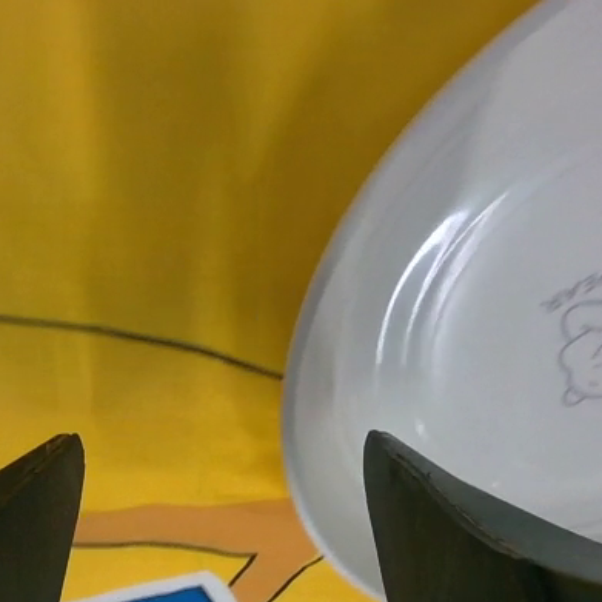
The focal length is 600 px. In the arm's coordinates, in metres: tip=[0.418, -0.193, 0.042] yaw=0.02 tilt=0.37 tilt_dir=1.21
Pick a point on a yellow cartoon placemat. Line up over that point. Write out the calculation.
Yellow cartoon placemat: pixel (19, 222)
Where the gripper would land: (212, 407)
Gap right in the picture ~ -0.042 m
Gap up in the picture ~ 0.054 m
Picture right, in the arm's axes = (cos(yaw), sin(yaw)) = (cos(0.02), sin(0.02)) = (1.000, 0.020)
Picture up, in the arm's axes = (-sin(yaw), cos(yaw)) = (-0.020, 1.000)
Move = gap right * picture right + gap up * picture up = -0.042 * (1.000, 0.020) + 0.054 * (-0.020, 1.000) = (-0.043, 0.053) m
Target = tip + move = (0.418, -0.193) + (-0.043, 0.053) = (0.375, -0.140) m
Length of the move = sqrt((-0.043)**2 + 0.053**2) = 0.068 m
Lined up before the move (within 0.02 m)? 0.068 >= 0.02, so no
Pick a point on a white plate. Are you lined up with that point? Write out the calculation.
White plate: pixel (502, 316)
Where the gripper would land: (212, 407)
Gap right in the picture ~ 0.076 m
Gap up in the picture ~ 0.024 m
Picture right, in the arm's axes = (cos(yaw), sin(yaw)) = (cos(0.02), sin(0.02)) = (1.000, 0.020)
Picture up, in the arm's axes = (-sin(yaw), cos(yaw)) = (-0.020, 1.000)
Move = gap right * picture right + gap up * picture up = 0.076 * (1.000, 0.020) + 0.024 * (-0.020, 1.000) = (0.076, 0.026) m
Target = tip + move = (0.418, -0.193) + (0.076, 0.026) = (0.494, -0.167) m
Length of the move = sqrt(0.076**2 + 0.026**2) = 0.080 m
Lined up (within 0.02 m)? 0.080 >= 0.02, so no
